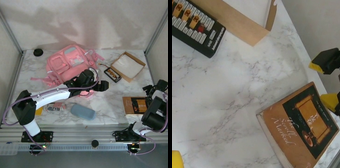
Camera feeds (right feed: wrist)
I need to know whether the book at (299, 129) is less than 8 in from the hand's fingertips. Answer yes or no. no
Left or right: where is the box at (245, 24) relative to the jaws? left
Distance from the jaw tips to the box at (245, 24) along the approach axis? ~11.6 in
